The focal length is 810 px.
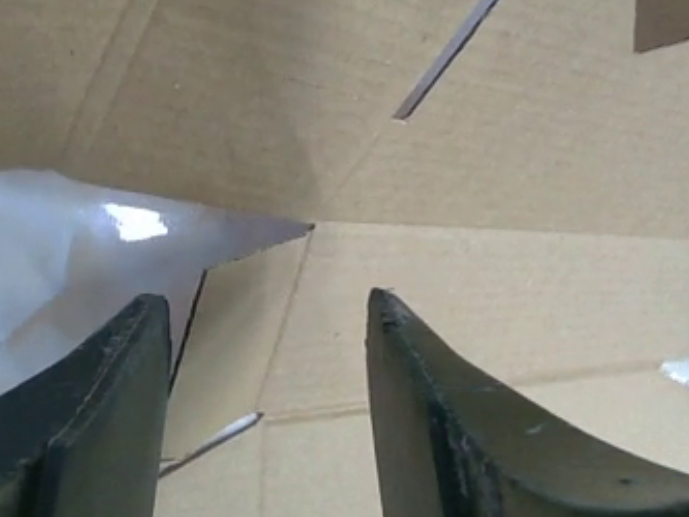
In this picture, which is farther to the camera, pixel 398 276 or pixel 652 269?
pixel 652 269

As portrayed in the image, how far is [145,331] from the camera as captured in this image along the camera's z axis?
11.9 cm

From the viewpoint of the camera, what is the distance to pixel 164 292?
0.559ft

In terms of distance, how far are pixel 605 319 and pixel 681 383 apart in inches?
2.75

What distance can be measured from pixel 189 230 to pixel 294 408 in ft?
0.161

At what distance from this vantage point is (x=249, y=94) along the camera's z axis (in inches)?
5.26

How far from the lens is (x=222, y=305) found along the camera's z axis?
0.175 m

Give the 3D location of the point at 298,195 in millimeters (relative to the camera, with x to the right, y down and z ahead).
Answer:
(-9, -13, 164)

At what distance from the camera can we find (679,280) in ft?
0.903

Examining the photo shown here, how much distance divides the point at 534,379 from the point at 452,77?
0.125 meters

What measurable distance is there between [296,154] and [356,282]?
0.048 meters

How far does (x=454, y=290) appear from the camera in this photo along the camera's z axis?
0.686 feet

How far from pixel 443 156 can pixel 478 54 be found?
2.7 cm

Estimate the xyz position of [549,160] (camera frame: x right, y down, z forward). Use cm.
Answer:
(4.6, -2.2, 18.8)

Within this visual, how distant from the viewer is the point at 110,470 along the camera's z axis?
0.088 meters

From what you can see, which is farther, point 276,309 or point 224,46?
point 276,309

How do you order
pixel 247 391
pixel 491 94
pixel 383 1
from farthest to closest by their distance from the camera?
1. pixel 247 391
2. pixel 491 94
3. pixel 383 1

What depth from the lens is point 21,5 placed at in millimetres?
103

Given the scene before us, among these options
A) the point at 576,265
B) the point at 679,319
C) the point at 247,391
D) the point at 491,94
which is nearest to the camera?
the point at 491,94

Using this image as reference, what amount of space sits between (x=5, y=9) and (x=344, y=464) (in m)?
0.137

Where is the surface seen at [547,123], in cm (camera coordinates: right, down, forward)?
(4.3, -2.9, 17.5)

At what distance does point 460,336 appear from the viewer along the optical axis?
0.219 m

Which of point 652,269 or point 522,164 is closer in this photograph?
point 522,164
